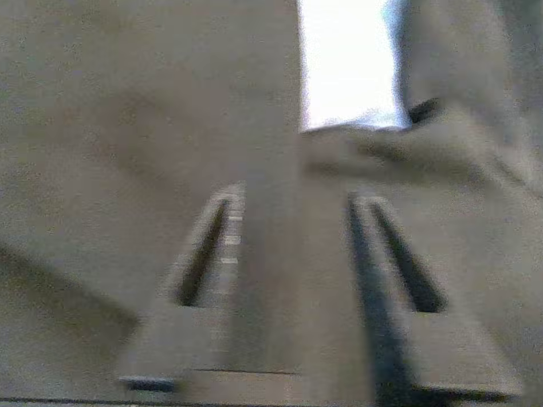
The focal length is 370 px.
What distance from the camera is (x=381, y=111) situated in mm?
226

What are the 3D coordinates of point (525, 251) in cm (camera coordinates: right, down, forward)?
(15.2, 2.9, 22.5)

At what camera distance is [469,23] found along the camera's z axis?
0.803ft

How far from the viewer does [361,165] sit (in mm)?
197

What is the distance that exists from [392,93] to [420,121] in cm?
2.9

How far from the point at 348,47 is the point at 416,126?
65mm

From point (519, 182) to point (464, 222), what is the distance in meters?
0.052

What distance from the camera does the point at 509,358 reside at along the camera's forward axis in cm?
20.4

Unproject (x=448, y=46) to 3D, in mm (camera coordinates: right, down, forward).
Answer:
(112, -99, 238)

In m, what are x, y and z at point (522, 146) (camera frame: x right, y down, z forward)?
(0.155, -0.035, 0.233)

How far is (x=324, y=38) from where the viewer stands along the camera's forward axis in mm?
224

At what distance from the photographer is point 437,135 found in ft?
0.687

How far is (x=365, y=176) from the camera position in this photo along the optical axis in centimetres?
19.9

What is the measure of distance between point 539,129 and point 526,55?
0.166ft

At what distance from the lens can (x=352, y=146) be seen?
19.3 centimetres

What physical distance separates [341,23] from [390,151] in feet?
0.299

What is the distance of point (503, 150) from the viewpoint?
0.226 m

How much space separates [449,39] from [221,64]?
15.8cm
